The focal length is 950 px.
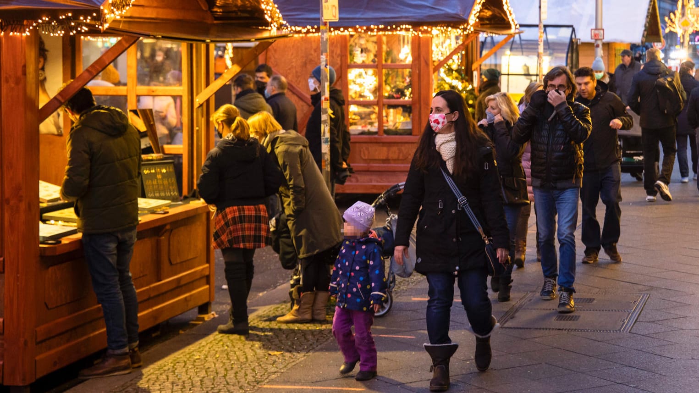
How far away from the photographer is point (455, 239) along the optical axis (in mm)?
5645

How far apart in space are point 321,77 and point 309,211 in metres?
1.19

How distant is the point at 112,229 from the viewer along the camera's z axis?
6.17 metres

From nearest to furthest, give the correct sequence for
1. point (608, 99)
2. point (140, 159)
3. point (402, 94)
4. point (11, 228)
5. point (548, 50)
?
point (11, 228) < point (140, 159) < point (608, 99) < point (402, 94) < point (548, 50)

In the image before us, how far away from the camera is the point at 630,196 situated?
15.2 m

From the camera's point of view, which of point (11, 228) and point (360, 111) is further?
point (360, 111)

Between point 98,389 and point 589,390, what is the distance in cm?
301

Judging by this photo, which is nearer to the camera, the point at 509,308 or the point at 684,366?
the point at 684,366

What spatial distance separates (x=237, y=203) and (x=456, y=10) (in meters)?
5.35

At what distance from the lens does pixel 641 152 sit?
17312 mm

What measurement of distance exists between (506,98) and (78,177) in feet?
12.9

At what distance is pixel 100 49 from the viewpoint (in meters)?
8.65

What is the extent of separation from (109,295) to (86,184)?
0.76 m

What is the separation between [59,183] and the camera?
8.24 metres

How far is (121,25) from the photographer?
7.23 m

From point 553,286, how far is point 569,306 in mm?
564

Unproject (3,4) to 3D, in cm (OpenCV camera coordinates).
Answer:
(-193, -107, 531)

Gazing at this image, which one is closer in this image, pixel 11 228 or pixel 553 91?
pixel 11 228

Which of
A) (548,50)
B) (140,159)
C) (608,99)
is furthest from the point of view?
(548,50)

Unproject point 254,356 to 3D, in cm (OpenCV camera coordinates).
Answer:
(-67, 112, 667)

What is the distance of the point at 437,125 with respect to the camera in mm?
5727

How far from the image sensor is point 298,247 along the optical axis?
767 cm

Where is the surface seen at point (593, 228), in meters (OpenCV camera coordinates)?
(2.48, 0.33, 9.63)
